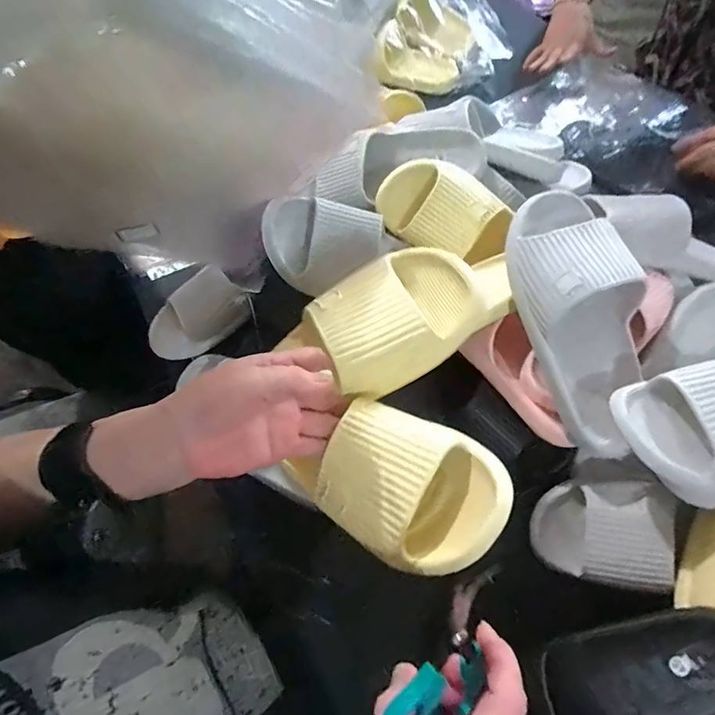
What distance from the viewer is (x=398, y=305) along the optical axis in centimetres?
36.1

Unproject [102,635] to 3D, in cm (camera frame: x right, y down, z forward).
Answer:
(-12.3, 13.5, 23.3)

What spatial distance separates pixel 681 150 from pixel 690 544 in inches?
23.97

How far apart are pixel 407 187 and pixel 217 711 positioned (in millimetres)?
535

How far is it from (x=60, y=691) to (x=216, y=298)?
1.603 feet

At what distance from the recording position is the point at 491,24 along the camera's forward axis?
94.5 cm

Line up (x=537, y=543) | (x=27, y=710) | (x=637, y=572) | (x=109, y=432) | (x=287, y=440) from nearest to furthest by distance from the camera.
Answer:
(x=27, y=710), (x=109, y=432), (x=287, y=440), (x=637, y=572), (x=537, y=543)

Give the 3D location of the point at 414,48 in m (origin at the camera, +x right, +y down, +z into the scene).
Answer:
(0.114, -0.612, 0.954)

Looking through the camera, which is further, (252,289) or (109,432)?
(252,289)

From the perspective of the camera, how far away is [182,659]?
257 millimetres

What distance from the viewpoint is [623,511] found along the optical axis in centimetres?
48.5

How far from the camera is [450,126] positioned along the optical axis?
2.036 ft

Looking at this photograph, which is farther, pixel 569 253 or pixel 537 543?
pixel 537 543

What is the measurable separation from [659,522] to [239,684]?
0.408 metres

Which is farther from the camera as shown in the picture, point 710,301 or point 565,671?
point 710,301

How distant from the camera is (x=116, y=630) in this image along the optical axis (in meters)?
0.240

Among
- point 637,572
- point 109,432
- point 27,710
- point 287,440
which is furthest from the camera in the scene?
point 637,572

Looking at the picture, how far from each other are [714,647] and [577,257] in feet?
1.137

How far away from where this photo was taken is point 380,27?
35.89 inches

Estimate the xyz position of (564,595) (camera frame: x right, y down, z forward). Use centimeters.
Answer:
(20.3, 23.4, 47.3)

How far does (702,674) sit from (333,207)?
0.539 metres

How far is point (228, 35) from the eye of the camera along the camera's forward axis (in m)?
0.337

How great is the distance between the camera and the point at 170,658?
0.247 meters
